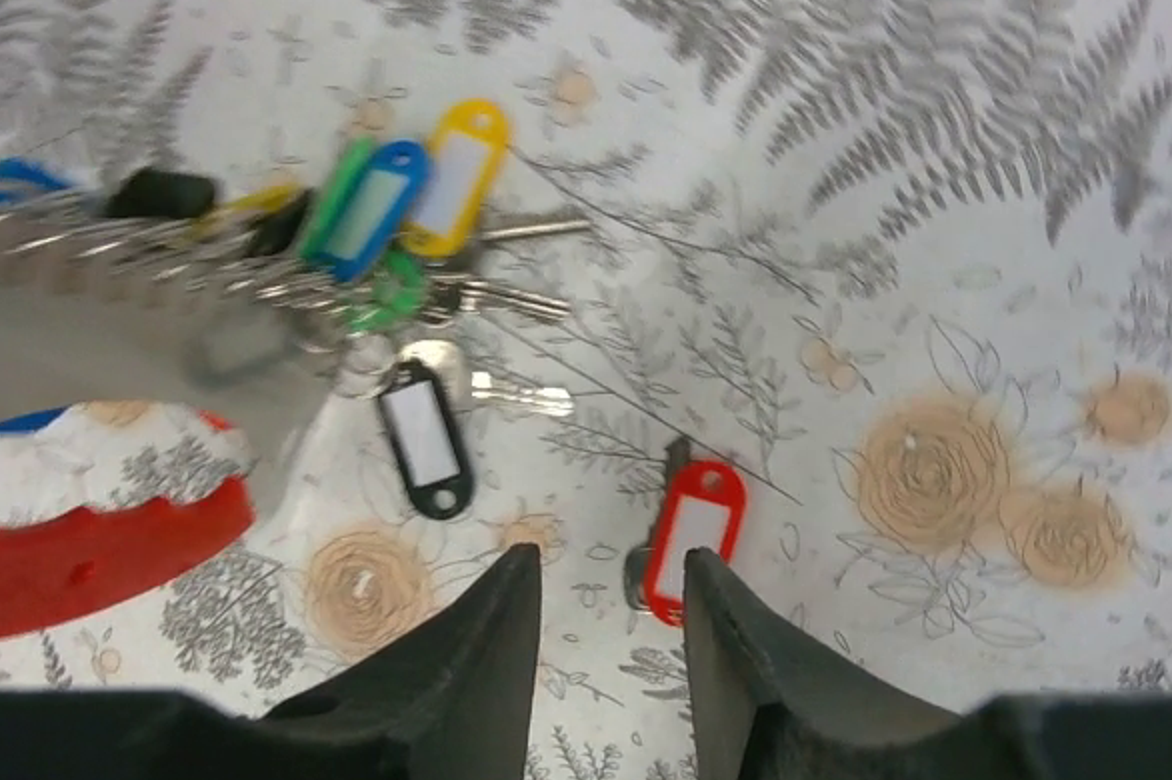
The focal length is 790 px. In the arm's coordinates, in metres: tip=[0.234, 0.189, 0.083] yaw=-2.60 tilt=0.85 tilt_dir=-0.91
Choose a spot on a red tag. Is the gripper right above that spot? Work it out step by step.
Red tag: pixel (703, 509)
Where the gripper would land: (652, 521)
Offset right in the image ~ 0.015 m
Offset up in the image ~ 0.004 m
Image right, in the arm's axes = (cos(yaw), sin(yaw)) = (cos(-2.60), sin(-2.60)) = (-0.857, -0.516)
Image up, in the arm's axes = (-sin(yaw), cos(yaw)) = (0.516, -0.857)
Move = offset right * image right + offset up * image up = 0.015 * (-0.857, -0.516) + 0.004 * (0.516, -0.857) = (-0.011, -0.011) m
Target = tip + move = (0.234, 0.189) + (-0.011, -0.011) = (0.223, 0.178) m
Length of the move = sqrt((-0.011)**2 + (-0.011)**2) = 0.016 m
Lined up (within 0.02 m)? 0.016 < 0.02, so yes
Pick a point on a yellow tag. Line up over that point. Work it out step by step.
Yellow tag: pixel (473, 137)
Where the gripper would land: (652, 521)
Offset right in the image ~ -0.053 m
Offset up in the image ~ 0.114 m
Image right, in the arm's axes = (cos(yaw), sin(yaw)) = (cos(-2.60), sin(-2.60)) = (-0.857, -0.516)
Image up, in the arm's axes = (-sin(yaw), cos(yaw)) = (0.516, -0.857)
Move = offset right * image right + offset up * image up = -0.053 * (-0.857, -0.516) + 0.114 * (0.516, -0.857) = (0.104, -0.070) m
Target = tip + move = (0.234, 0.189) + (0.104, -0.070) = (0.338, 0.119) m
Length of the move = sqrt(0.104**2 + (-0.070)**2) = 0.125 m
Lined up before moving (within 0.02 m)? 0.125 >= 0.02, so no
